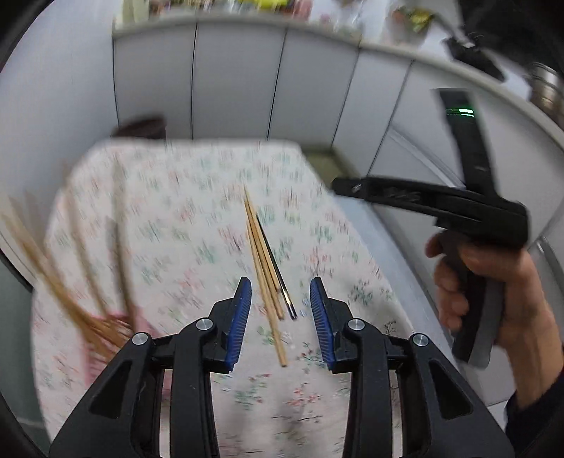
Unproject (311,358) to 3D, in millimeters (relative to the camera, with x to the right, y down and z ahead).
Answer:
(36, 158, 235)

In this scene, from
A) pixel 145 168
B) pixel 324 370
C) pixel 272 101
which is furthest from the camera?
pixel 272 101

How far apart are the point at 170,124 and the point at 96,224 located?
2.596 ft

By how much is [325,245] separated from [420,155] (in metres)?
0.59

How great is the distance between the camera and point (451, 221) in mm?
113

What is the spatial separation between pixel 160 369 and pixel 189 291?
0.741ft

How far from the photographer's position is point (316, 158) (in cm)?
123.3

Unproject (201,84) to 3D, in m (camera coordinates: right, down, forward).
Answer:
(-0.366, -0.668, 0.774)

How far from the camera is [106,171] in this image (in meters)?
0.38

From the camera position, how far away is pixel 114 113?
680 millimetres

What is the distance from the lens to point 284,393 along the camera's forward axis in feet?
0.66

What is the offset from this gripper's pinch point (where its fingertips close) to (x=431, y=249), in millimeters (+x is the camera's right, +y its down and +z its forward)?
(127, -19, 22)

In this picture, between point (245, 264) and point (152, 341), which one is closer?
point (152, 341)

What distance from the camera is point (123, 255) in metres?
0.28

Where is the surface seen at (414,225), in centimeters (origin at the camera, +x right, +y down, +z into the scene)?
(51.4, -2.2, 73.2)

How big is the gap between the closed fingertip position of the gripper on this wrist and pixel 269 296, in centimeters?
16.8

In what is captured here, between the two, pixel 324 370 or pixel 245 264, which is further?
pixel 245 264

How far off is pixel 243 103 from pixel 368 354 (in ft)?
3.59

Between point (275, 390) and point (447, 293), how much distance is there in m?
0.21

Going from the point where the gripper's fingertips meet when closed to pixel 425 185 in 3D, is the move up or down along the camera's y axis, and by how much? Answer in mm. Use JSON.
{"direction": "up", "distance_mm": 65}

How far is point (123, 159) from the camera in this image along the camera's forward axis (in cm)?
41.2

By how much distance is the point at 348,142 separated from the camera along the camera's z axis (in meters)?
1.07

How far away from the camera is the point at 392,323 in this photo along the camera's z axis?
27.8 cm

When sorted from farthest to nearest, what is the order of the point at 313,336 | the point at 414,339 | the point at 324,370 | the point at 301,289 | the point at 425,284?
the point at 425,284
the point at 301,289
the point at 313,336
the point at 324,370
the point at 414,339

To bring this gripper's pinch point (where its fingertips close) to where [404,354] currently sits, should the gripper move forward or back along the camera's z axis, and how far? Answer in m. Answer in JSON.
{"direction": "back", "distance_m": 0.067}

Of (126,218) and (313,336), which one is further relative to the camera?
(126,218)

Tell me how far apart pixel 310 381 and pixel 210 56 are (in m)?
1.11
